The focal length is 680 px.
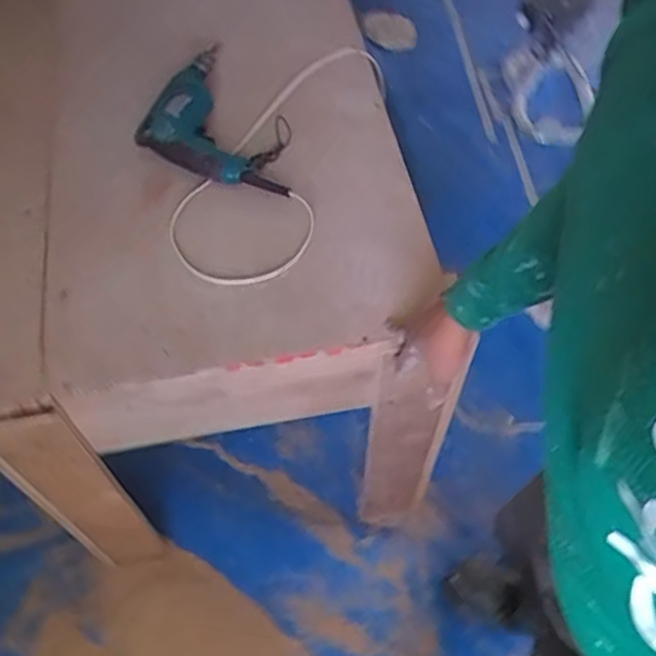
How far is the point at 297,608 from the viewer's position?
4.294 ft

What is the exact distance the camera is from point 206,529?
132.5 cm

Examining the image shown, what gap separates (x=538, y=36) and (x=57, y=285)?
1.492 m

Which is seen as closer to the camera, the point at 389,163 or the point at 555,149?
the point at 389,163

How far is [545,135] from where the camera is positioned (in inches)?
79.23

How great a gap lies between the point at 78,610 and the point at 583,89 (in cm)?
191.8

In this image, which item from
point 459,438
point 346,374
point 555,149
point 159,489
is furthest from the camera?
point 555,149

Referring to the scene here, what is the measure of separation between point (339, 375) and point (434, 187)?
1042mm

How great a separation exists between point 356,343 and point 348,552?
684mm

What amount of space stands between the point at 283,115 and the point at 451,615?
994 mm

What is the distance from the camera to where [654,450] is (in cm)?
23.4

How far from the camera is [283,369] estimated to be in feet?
2.844

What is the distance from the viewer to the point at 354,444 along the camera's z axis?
150.6cm

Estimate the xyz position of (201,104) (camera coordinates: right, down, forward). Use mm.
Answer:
(-186, -329, 1003)

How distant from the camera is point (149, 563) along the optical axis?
1355 mm

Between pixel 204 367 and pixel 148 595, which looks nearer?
pixel 204 367

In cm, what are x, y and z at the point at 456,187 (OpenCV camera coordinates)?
(35.1, -38.4, 186.8)

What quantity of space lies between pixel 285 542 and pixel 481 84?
1.505 meters

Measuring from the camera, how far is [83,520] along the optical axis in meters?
1.154

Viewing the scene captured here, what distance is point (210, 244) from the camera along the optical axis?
895 mm

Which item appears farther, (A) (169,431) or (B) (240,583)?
(B) (240,583)

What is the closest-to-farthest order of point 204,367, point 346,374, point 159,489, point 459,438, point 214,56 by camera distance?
1. point 204,367
2. point 346,374
3. point 214,56
4. point 159,489
5. point 459,438

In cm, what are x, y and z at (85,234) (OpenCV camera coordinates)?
(-35.9, -13.8, 101.1)
